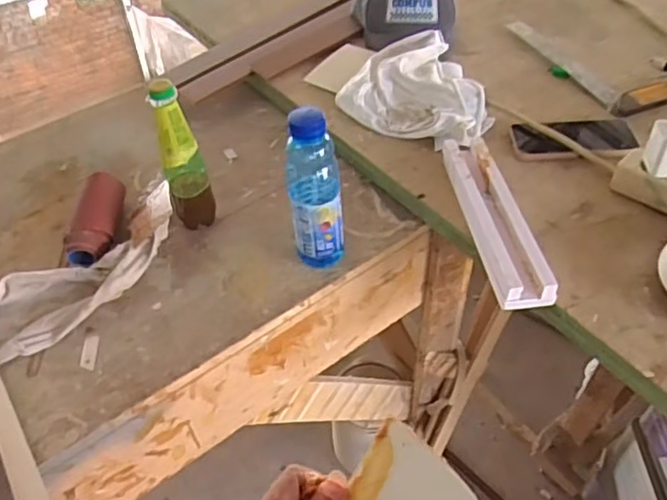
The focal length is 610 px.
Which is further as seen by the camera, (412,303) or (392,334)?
(392,334)

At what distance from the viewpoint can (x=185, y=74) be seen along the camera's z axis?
1.06 m

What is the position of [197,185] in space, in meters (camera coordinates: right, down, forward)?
(-0.181, -0.086, 0.812)

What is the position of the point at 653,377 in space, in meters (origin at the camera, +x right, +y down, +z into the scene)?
(0.327, 0.131, 0.642)

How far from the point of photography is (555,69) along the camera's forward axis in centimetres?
102.2

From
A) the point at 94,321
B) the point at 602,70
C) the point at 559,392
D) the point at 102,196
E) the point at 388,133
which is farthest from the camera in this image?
the point at 559,392

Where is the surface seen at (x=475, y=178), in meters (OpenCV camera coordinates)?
(0.190, -0.095, 0.832)

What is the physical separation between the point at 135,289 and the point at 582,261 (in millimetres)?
560

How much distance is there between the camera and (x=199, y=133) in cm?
99.6

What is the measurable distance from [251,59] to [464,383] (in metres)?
0.70

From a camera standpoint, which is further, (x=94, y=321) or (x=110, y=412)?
(x=94, y=321)

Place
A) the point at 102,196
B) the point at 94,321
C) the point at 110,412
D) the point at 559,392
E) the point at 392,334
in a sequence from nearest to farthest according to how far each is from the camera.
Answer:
the point at 110,412 → the point at 94,321 → the point at 102,196 → the point at 392,334 → the point at 559,392

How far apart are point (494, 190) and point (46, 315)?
58.8 centimetres

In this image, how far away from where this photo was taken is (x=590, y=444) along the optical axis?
1.26m

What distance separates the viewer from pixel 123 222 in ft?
2.86

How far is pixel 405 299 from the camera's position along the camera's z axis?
0.93m

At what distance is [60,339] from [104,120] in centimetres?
53.2

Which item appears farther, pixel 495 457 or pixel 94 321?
pixel 495 457

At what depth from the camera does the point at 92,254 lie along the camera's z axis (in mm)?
795

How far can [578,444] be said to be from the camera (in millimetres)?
1275

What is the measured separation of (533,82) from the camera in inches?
39.96

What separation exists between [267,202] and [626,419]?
0.78 meters

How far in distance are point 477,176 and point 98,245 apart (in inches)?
20.15
